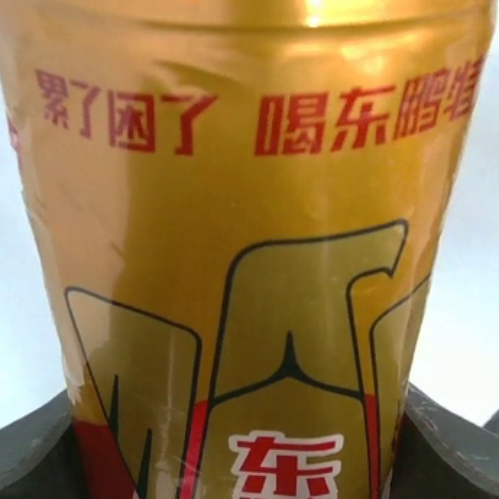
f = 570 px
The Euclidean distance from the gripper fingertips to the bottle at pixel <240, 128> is 3.9 in.
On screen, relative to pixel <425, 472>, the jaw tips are higher.
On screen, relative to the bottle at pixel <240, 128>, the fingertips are lower.
